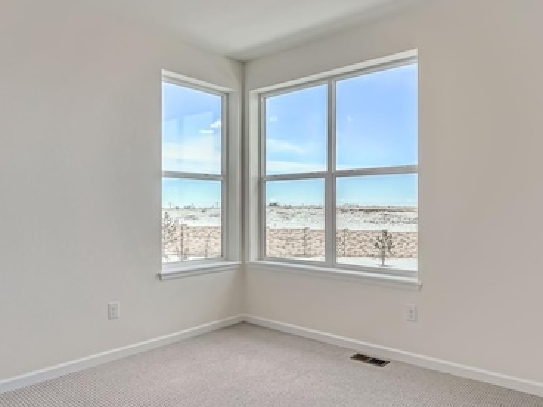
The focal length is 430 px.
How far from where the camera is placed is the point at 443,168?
2.80 meters

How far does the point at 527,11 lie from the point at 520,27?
9 centimetres

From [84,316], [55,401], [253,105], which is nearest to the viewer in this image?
[55,401]

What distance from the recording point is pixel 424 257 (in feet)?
9.52

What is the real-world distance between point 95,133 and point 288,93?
68.5 inches

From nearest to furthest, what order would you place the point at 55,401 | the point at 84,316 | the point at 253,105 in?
1. the point at 55,401
2. the point at 84,316
3. the point at 253,105

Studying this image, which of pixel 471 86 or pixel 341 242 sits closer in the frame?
pixel 471 86

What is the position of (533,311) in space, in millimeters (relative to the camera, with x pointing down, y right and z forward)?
(637, 1543, 2432)

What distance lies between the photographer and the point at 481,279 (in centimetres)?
264

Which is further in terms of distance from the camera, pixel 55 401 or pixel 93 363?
pixel 93 363

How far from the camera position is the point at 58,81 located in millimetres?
2893

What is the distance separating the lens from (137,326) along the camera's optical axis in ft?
10.9

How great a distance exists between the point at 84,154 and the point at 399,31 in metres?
2.37

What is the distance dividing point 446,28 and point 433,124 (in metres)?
0.64

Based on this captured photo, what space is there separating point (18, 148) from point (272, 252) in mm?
2226

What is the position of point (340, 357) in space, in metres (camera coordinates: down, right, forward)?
(1.13, 0.51, 3.13)

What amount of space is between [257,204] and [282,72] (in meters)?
1.25

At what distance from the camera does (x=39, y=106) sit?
2.81 meters

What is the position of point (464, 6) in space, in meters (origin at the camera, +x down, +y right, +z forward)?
(-1.28, 1.26, 2.69)

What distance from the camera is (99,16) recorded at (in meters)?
3.08

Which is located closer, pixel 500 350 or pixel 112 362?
pixel 500 350

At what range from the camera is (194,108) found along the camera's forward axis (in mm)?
3890

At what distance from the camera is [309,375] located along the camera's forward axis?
2.82 meters
